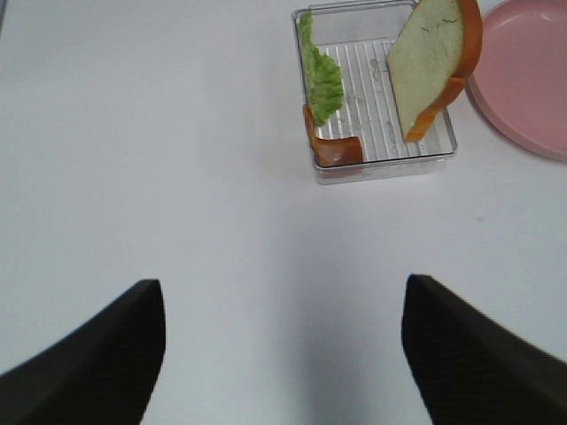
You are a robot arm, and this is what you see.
### Which is the closer of the two, the point at <432, 199> or the point at <379, 380>?
point at <379, 380>

### In this image, is the plate located at <523, 76> over 0.6 metres away from the camera? Return a boolean.
false

### how far is the plate located at <523, 76> from the point at <379, 380> in real life
[m]
0.353

